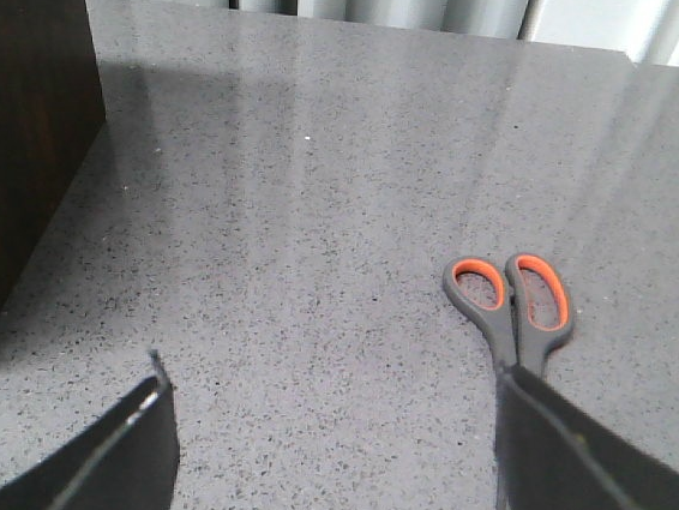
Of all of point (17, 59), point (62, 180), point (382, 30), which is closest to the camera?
point (17, 59)

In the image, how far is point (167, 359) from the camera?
1.034 ft

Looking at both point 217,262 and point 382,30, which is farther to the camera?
point 382,30

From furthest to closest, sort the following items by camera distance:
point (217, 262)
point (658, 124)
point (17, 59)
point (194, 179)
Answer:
point (658, 124), point (194, 179), point (217, 262), point (17, 59)

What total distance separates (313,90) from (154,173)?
183 mm

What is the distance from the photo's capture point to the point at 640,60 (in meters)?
0.67

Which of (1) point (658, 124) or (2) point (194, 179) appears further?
(1) point (658, 124)

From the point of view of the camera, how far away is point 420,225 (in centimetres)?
41.8

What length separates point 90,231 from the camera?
1.242 feet

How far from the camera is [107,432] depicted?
3.52 inches

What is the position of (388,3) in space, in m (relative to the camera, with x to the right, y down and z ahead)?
(0.055, -0.285, 0.666)

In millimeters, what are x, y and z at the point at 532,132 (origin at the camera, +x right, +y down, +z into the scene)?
(171, -109, 525)

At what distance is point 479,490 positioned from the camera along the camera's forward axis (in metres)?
0.28

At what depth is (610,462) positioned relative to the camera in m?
0.08

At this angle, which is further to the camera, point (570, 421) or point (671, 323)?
point (671, 323)

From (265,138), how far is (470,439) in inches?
11.35

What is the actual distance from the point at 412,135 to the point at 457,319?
205mm

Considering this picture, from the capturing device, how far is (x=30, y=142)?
1.123ft

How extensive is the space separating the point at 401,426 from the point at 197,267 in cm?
15.9

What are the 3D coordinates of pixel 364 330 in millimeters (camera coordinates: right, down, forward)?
(14, 44, 343)

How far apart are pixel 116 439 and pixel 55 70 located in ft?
1.14

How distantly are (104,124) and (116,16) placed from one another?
20.5cm

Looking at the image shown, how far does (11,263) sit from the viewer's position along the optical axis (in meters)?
0.33
